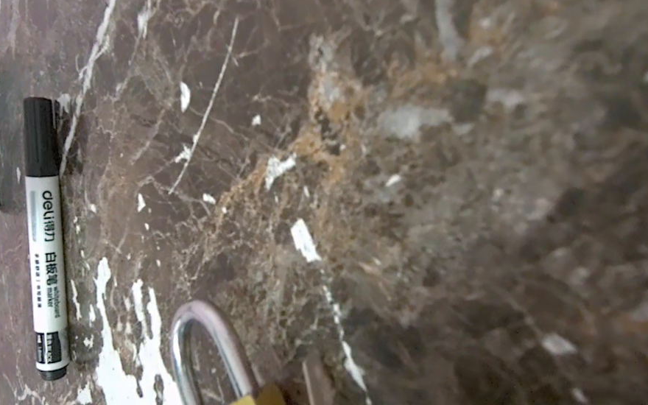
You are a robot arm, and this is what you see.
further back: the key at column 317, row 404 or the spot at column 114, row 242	The spot at column 114, row 242.
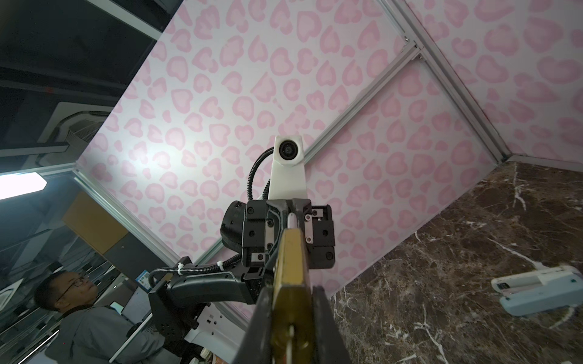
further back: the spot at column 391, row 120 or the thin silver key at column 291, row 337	The spot at column 391, row 120.
